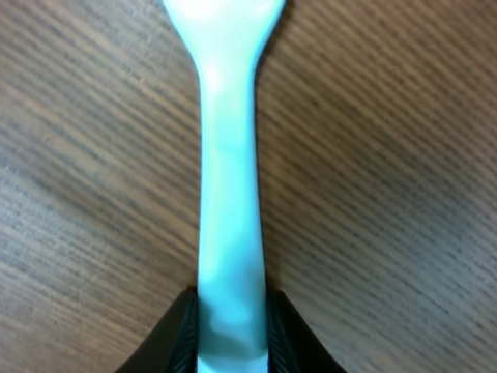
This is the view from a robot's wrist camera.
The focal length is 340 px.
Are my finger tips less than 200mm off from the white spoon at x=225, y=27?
Yep
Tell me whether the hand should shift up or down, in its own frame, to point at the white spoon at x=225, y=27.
Up
